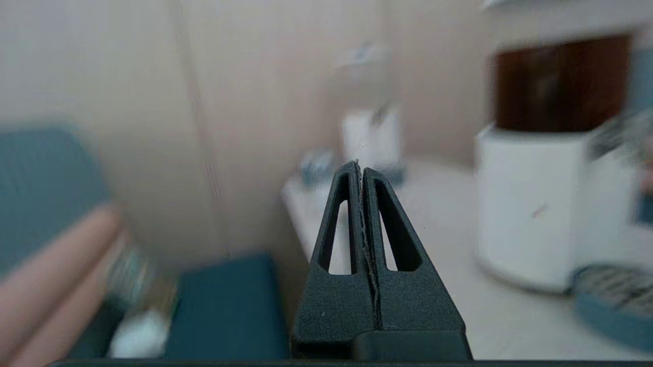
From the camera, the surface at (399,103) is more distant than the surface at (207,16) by 0.28 metres.
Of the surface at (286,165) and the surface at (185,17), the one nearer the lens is the surface at (185,17).
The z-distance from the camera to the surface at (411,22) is 1.41 metres.
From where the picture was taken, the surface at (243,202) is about 1.43 metres away.
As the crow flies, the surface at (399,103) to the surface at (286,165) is 0.57 metres.
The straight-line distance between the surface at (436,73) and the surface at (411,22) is 0.25 metres.
